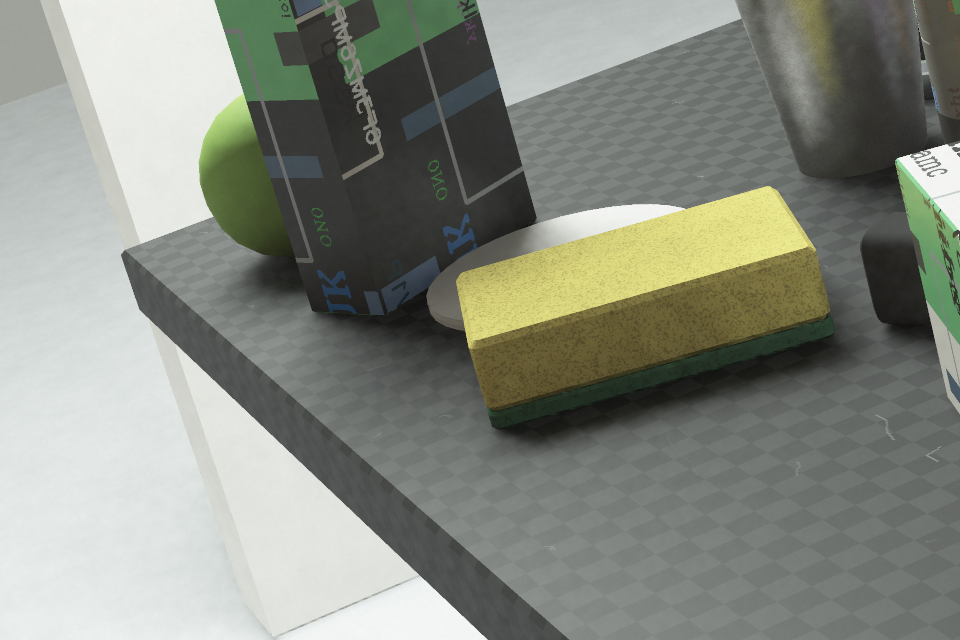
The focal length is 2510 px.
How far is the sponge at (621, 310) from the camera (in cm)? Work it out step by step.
Physical size: about 11.0 cm
Endpoints: (470, 353), (816, 256)
Apparent size = sqrt((816 - 470)^2 + (353 - 256)^2) = 359 px
Distance from the camera = focal length * physical size / apparent size = 2510 * 11.0 / 359 = 76.9 cm
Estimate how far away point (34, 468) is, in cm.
314.0
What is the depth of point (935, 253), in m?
0.661
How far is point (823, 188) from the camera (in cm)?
90.7
